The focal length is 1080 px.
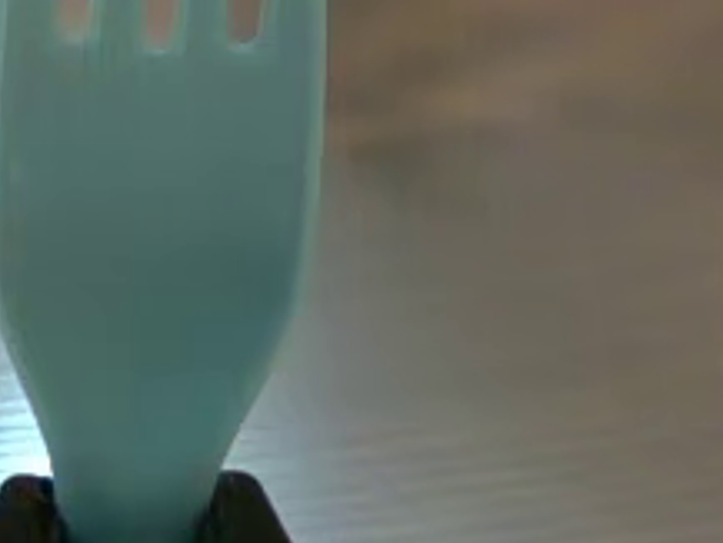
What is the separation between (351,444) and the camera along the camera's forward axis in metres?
0.280

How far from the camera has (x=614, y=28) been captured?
0.864 feet

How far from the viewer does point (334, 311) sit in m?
0.273

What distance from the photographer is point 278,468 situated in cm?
28.0

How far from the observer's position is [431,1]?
0.258 m

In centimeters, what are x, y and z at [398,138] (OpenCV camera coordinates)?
(0.8, -3.2, 26.5)

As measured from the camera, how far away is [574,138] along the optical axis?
268mm

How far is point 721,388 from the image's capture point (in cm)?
28.3

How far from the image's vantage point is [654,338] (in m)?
0.280

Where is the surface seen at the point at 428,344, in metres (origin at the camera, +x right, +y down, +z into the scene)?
(0.015, 0.017, 0.276)

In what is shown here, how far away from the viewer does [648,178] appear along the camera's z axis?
0.890ft

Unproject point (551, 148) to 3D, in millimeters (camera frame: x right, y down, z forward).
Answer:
(43, -30, 268)
